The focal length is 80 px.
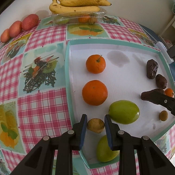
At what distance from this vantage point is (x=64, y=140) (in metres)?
0.06

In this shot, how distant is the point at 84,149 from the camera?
0.11m

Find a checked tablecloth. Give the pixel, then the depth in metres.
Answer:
(42,102), 0.134 metres

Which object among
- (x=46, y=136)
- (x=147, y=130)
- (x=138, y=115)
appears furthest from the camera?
(x=147, y=130)

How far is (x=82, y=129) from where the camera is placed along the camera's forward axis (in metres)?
0.08

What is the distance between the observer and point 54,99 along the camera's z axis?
138 mm

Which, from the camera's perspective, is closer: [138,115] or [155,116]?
[138,115]

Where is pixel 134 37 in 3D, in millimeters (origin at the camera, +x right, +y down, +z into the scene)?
(158, -184, 220)

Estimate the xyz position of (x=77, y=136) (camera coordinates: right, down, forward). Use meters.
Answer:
(-0.010, 0.047, 0.069)

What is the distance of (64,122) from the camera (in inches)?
4.99

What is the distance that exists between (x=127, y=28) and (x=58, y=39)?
286mm

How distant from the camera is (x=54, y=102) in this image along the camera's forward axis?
0.14 m

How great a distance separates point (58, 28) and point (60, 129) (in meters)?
0.28

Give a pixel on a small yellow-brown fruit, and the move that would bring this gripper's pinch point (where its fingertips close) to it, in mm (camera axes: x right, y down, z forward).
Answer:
[95, 125], offset (0, 7, -20)

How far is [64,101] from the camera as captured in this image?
139 mm

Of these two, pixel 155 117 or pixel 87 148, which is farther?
pixel 155 117

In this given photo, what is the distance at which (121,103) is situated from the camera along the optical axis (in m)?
0.11

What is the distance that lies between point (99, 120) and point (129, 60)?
159 millimetres

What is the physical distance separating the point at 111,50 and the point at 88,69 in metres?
0.09
